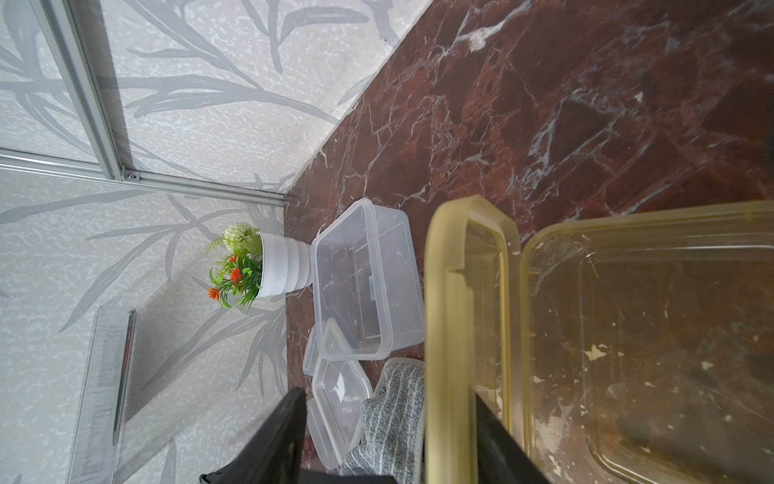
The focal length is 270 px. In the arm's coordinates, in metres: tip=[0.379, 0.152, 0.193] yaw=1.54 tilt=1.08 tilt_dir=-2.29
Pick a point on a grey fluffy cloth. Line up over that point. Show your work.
Grey fluffy cloth: at (388, 454)
Spot straight below the gripper: (585, 338)
Offset right in the picture ≈ -0.143 m
Offset up in the picture ≈ -0.116 m
Picture right, in the arm's axes = (cos(yaw), sin(yaw)) = (cos(1.54), sin(1.54)) = (0.031, 1.000)
Picture up, in the arm's axes = (-sin(yaw), cos(yaw)) = (-1.000, 0.031)
Move = offset right × picture right + offset up × picture up = -0.143 × (0.031, 1.000) + (-0.116) × (-1.000, 0.031) = (0.112, -0.147) m
Goal = tip + move = (0.379, 0.152) + (0.112, -0.147) = (0.491, 0.005) m
Distance to move = √(0.112² + (-0.147)²) = 0.185 m
Already lined up (within 0.02 m)? 0.185 ≥ 0.02, so no
